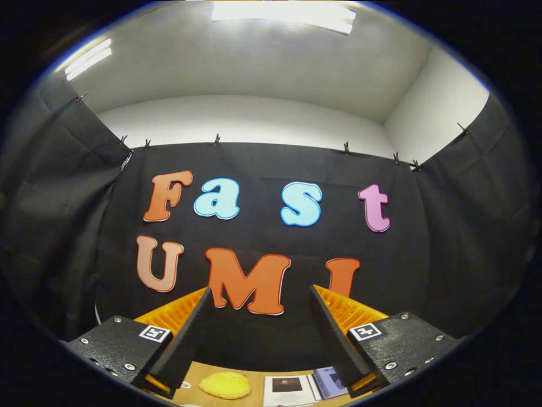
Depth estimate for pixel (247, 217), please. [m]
0.94
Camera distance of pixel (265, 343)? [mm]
601
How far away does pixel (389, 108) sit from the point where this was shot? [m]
2.27
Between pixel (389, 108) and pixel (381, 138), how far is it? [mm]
712
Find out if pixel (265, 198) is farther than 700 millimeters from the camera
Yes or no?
Yes.
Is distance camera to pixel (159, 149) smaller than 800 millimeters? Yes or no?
No.
